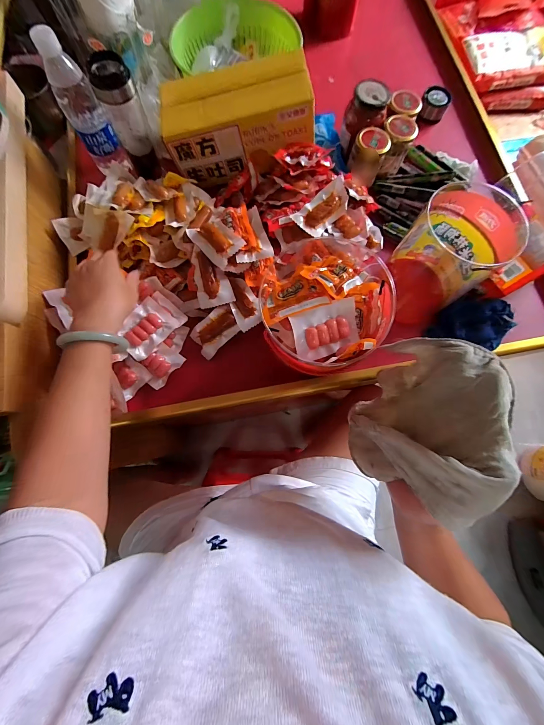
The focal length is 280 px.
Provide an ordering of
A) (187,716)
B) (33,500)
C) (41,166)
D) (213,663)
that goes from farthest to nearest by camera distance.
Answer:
(41,166), (33,500), (213,663), (187,716)

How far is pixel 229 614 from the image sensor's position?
204 millimetres

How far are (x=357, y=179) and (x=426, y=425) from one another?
523 mm

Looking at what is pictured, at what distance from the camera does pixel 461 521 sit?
0.227 m

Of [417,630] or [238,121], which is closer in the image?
[417,630]

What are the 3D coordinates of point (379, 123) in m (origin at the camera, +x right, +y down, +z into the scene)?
(0.210, -0.466, 0.538)

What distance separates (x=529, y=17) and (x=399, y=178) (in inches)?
83.47

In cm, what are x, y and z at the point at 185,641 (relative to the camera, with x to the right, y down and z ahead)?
(-5.8, 18.7, 18.5)

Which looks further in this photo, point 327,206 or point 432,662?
point 327,206

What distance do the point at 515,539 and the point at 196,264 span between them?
5.035 ft

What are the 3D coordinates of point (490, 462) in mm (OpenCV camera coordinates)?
(170, 78, 216)

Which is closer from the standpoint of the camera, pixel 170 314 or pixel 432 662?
pixel 432 662

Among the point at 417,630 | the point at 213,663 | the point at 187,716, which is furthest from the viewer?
the point at 417,630

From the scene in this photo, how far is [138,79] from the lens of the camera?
57.5 centimetres

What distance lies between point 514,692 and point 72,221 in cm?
78.5

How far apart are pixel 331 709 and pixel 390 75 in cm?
109.0

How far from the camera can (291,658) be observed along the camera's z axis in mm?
180

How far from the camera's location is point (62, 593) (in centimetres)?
21.9

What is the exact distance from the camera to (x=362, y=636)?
0.200 meters

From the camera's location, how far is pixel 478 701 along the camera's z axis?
172 millimetres

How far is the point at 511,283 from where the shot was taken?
18.90 inches

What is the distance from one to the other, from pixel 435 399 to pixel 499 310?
37.1cm

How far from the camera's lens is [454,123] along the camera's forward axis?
25.70 inches
